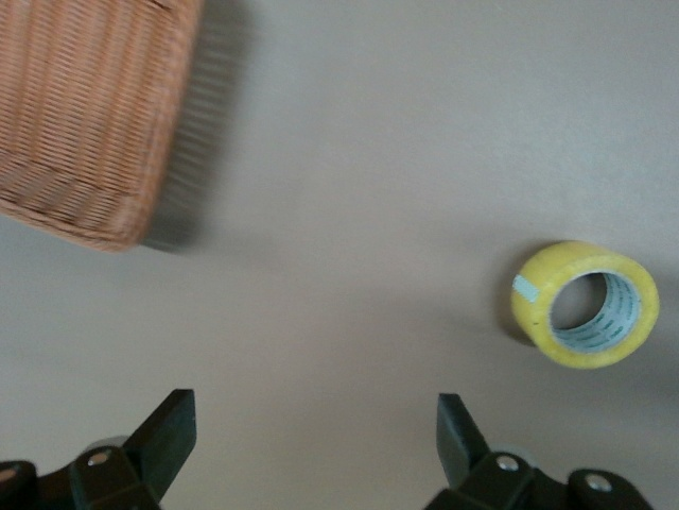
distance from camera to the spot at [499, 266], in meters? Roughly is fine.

0.40

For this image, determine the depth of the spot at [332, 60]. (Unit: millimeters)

356

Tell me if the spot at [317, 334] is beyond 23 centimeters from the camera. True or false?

True

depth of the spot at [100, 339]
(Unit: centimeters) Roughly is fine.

44

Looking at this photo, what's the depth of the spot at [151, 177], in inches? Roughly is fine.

13

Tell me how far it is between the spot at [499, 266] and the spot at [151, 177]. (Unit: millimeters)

320

